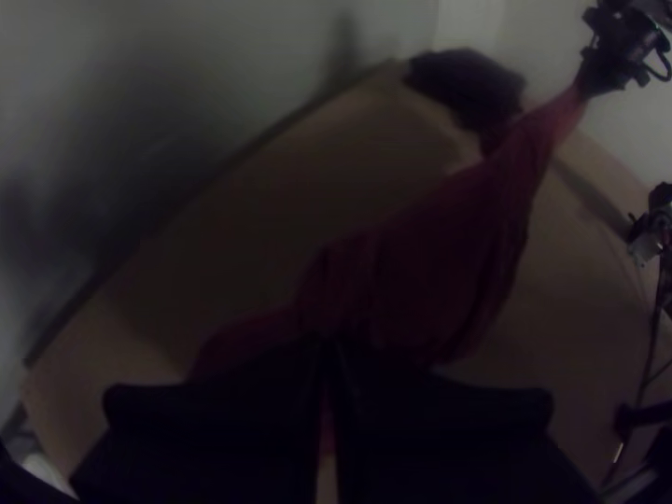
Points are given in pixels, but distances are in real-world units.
(1) Distance of point (83, 280) relative to point (328, 64)? No need to be exact. Answer in a sentence.
Solution: The distance is about 70 centimetres.
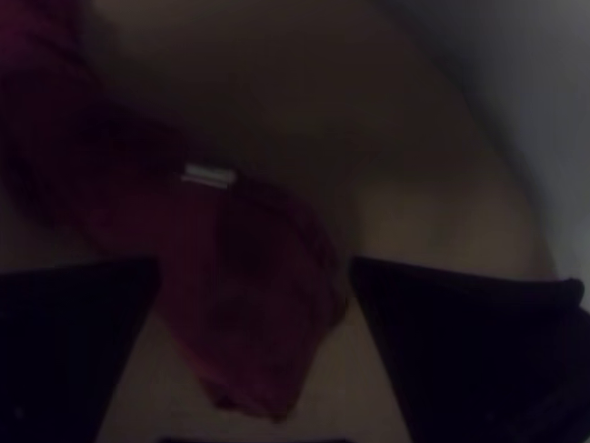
(2) Distance of the white label at (210, 175) relative to point (247, 99)? No need to be exact. Answer in a sentence.
Solution: The distance is about 8 centimetres.
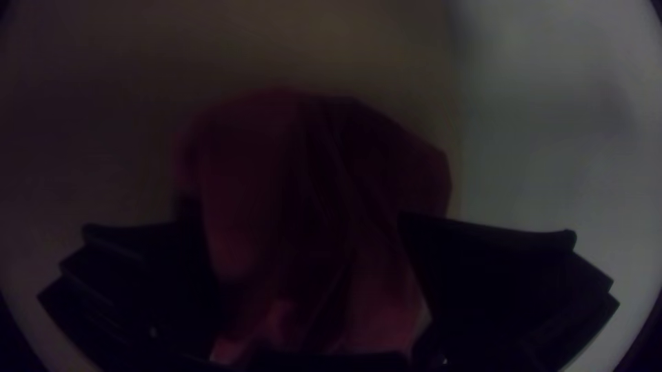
(3) Distance of point (427, 44) relative to point (427, 23)? No need to be exact. Answer in a sentence.
Solution: The distance is about 4 centimetres.
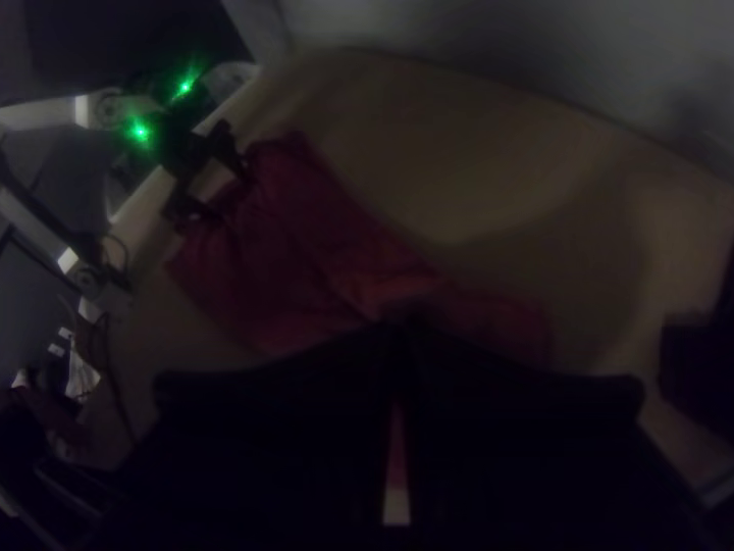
(4) Distance of the red cloth at (289, 264) relative to point (474, 187)? No need to be exact. Answer in a sentence.
Solution: The distance is about 23 centimetres.
